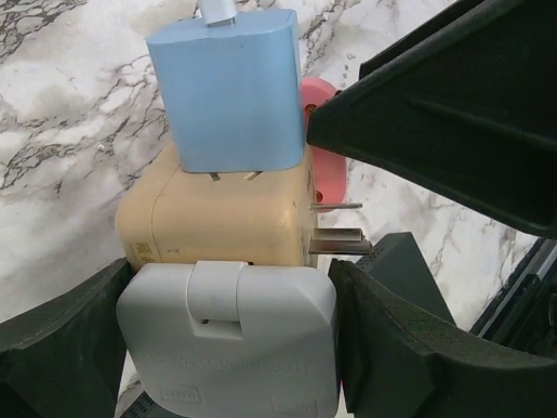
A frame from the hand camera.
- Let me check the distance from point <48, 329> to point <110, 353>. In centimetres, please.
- Roughly 3.7cm
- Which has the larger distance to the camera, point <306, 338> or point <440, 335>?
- Point <306, 338>
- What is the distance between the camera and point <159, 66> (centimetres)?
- Roughly 11.7cm
